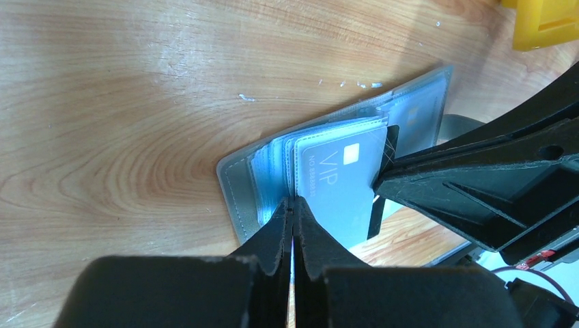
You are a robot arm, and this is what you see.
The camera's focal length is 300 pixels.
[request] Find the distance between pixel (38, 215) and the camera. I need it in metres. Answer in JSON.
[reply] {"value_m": 0.091}
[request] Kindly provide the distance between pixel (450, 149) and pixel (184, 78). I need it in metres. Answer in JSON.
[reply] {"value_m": 0.136}
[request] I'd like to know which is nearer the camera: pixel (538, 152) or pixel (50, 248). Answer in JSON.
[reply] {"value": "pixel (50, 248)"}
